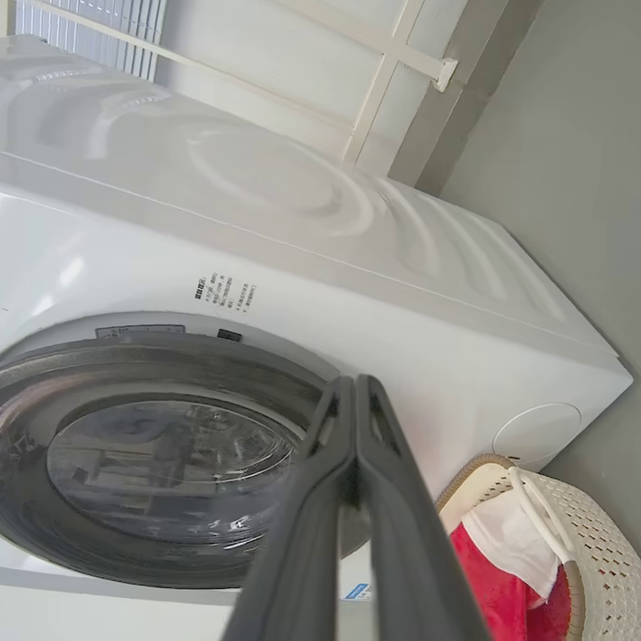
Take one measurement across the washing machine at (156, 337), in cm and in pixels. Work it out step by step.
True span ≈ 66.2 cm
Opposite edges: (63, 573), (243, 121)
Apparent span = √((243 − 63)² + (573 − 121)²) = 487 px
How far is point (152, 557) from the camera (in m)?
0.613
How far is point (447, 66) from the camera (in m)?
1.069
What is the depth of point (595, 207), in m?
0.639
